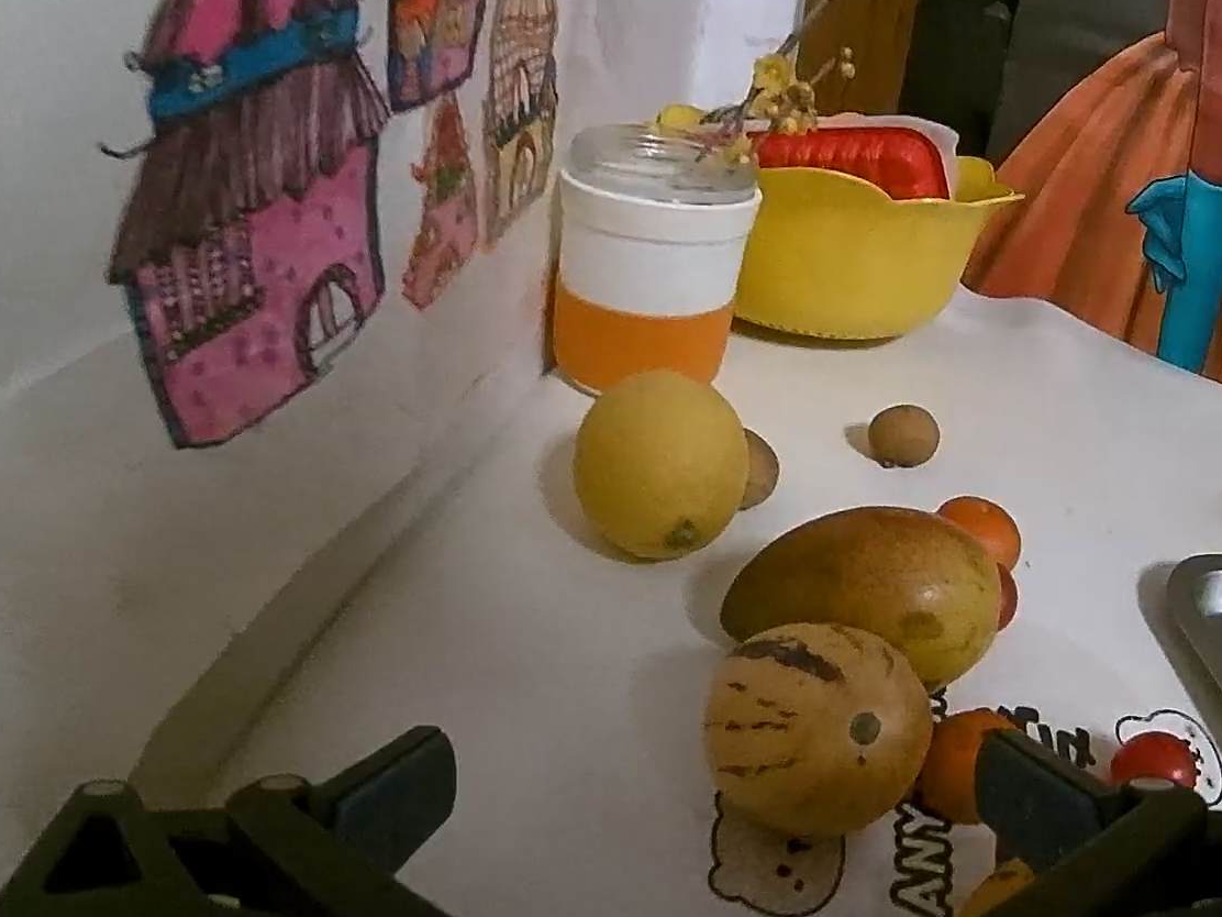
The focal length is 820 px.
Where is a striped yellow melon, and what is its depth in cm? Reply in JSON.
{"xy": [820, 719], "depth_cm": 16.5}
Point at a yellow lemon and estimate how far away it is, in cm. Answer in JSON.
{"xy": [662, 462], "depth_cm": 23.6}
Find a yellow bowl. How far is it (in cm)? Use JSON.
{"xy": [839, 263], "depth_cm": 37.4}
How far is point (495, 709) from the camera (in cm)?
20.3
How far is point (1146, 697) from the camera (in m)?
0.24
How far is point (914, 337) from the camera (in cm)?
46.7
